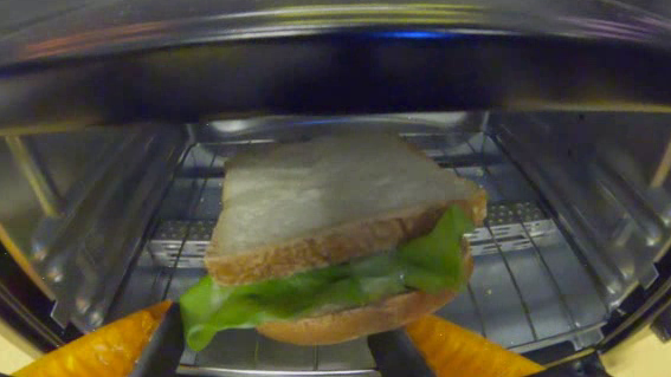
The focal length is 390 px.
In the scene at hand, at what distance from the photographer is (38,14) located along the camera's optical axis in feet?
1.230

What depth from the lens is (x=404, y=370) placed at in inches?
4.17

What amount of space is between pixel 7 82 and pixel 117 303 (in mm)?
141

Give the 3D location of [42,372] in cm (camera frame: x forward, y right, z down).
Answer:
(7.0, -7.6, 6.2)

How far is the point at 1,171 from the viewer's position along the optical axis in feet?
0.266

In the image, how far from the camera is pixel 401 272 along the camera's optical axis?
0.378 ft

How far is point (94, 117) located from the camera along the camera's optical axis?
2.30 inches

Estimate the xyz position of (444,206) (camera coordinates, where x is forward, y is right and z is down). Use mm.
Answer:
(121, 36, 7)

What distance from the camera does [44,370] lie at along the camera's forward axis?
0.072 meters

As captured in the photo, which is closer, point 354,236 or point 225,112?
point 225,112

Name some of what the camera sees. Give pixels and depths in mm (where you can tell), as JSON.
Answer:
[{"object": "wire rack", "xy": [540, 294]}, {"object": "black electric oven", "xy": [326, 69], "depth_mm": 57}]

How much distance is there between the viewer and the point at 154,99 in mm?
57

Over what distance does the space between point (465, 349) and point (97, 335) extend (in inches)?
4.74

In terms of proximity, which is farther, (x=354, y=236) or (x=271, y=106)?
(x=354, y=236)

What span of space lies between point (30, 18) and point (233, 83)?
59.3cm

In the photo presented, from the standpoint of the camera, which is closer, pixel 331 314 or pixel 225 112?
pixel 225 112

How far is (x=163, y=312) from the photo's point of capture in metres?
0.127
